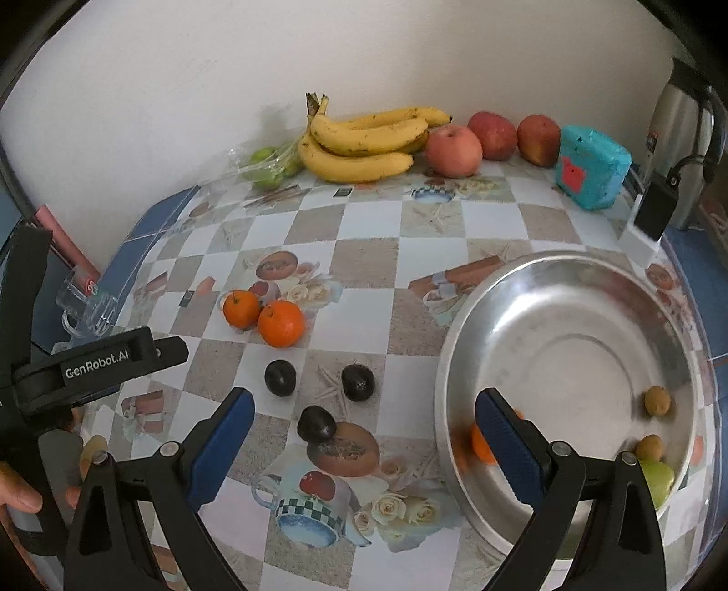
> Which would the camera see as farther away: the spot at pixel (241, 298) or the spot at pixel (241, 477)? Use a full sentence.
Of the spot at pixel (241, 298) and the spot at pixel (241, 477), the more remote from the camera is the spot at pixel (241, 298).
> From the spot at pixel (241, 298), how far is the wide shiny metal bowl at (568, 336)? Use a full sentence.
Measured point to point, the spot at pixel (241, 298) and the wide shiny metal bowl at (568, 336) are 0.290 metres apart.
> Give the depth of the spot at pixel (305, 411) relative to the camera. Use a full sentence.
The spot at pixel (305, 411) is at a depth of 0.186 metres.
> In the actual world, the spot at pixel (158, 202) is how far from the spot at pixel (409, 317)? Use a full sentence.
The Euclidean distance from the spot at pixel (158, 202) to the spot at pixel (409, 317) measures 0.775 metres.
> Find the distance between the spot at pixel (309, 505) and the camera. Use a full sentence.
The distance from the camera to the spot at pixel (309, 505) is 0.161 metres.
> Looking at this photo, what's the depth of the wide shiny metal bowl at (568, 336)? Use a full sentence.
Measured from the camera, the wide shiny metal bowl at (568, 336) is 0.181 metres away.
